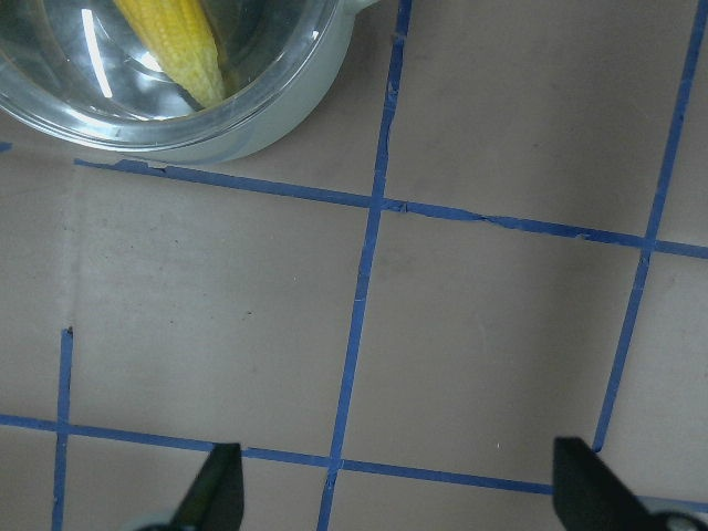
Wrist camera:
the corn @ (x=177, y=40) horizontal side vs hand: left
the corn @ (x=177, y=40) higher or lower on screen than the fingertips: higher
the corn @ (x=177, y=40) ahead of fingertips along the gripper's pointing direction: 0.176m
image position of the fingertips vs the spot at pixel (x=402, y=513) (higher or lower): higher
